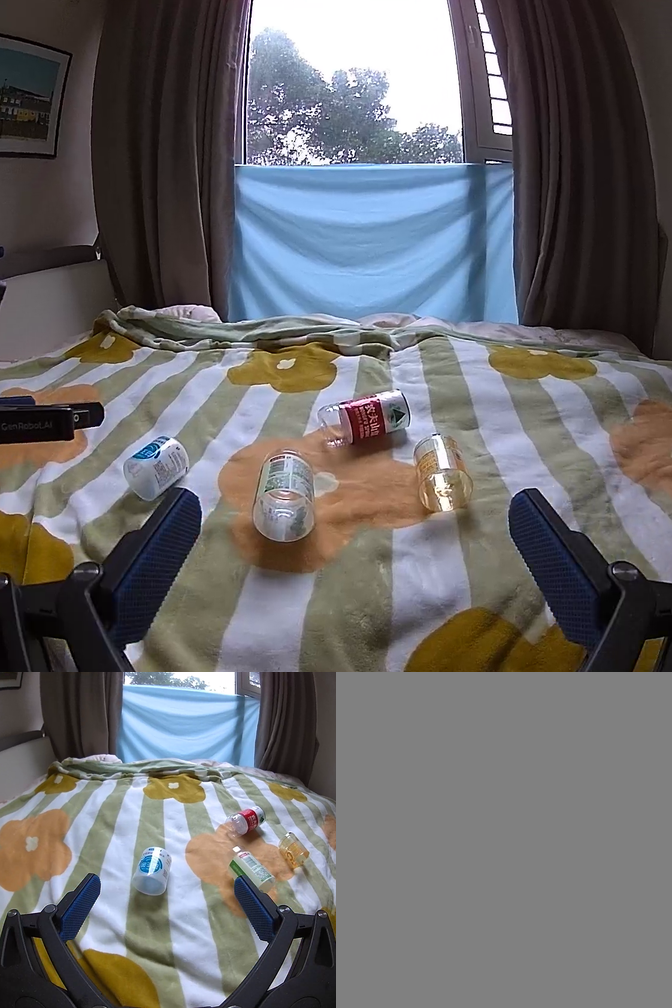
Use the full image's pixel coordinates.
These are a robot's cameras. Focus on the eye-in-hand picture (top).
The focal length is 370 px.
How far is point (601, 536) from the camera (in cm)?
30.6
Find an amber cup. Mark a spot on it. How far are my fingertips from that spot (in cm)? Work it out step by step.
Where the fingertips would meet: pixel (355, 490), depth ≈ 12.9 cm
Amber cup: pixel (442, 473), depth ≈ 38.3 cm
Forward = object depth - fingertip depth = 38.3 - 12.9 = 25.4 cm
Right of the fingertips ≈ 9.6 cm
Down from the fingertips ≈ 5.5 cm
Distance = √(forward² + right² + down²) = √(25.4² + 9.6² + 5.5²) = 27.7 cm
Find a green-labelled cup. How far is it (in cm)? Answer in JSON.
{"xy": [284, 488], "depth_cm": 33.6}
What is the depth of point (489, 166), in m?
1.090
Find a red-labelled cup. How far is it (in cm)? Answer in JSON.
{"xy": [369, 422], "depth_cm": 50.7}
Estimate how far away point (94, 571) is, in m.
0.064
